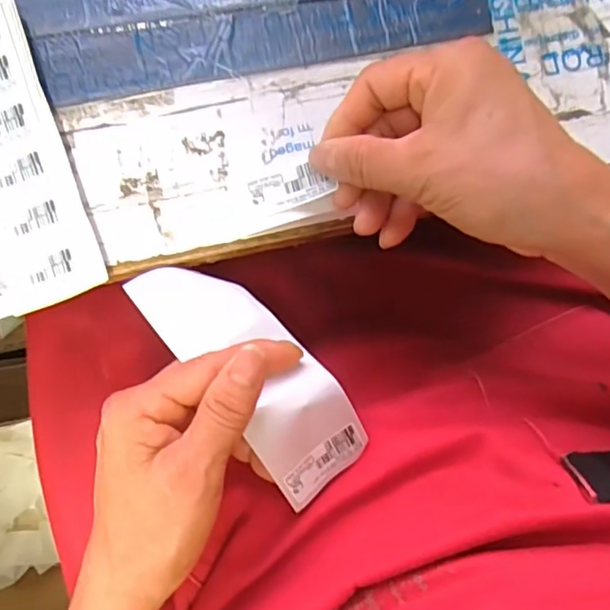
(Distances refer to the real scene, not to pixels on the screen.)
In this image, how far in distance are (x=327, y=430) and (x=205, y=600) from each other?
0.113 m

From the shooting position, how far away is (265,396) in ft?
0.874

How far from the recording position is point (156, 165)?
0.299 meters

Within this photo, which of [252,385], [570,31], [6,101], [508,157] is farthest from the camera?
[570,31]

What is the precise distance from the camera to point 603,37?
1.052 feet

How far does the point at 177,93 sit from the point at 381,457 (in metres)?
0.220

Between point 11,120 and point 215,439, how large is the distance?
191mm

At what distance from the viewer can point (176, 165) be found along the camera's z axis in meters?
0.300

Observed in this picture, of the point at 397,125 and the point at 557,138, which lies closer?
the point at 557,138

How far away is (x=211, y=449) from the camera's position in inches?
9.09

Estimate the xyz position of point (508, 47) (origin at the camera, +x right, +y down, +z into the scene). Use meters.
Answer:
(0.116, -0.146, 0.318)

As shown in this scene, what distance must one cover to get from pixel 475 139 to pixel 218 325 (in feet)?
0.489

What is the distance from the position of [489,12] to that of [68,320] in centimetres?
32.1

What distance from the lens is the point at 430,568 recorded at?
0.232m

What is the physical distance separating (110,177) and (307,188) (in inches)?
4.22

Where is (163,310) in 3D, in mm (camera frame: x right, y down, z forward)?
(-71, 3, 281)

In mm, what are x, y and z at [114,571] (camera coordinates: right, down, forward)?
(-77, 108, 226)

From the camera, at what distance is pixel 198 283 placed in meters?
0.293

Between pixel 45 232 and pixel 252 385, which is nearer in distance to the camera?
pixel 252 385

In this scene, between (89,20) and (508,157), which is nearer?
(508,157)

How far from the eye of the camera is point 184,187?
11.80 inches

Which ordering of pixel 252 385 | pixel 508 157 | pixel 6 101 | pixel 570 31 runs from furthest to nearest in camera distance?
1. pixel 570 31
2. pixel 6 101
3. pixel 252 385
4. pixel 508 157

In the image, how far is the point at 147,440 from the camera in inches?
9.27
